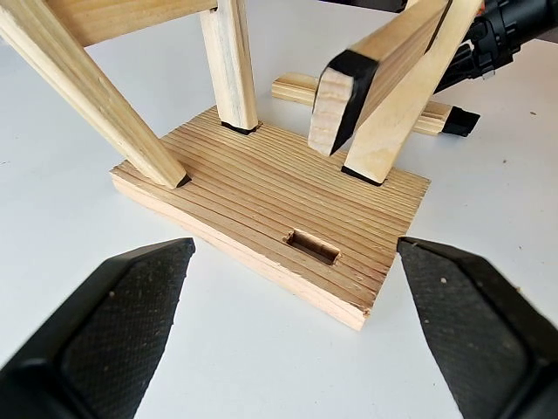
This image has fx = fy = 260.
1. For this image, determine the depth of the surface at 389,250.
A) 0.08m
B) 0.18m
B) 0.18m
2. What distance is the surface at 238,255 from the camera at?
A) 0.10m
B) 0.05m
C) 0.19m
C) 0.19m
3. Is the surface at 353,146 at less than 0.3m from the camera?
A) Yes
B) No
A) Yes
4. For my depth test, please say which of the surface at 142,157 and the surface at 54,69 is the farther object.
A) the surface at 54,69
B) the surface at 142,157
B) the surface at 142,157
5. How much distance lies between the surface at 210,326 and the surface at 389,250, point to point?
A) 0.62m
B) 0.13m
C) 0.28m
B) 0.13m
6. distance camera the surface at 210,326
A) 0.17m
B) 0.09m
A) 0.17m
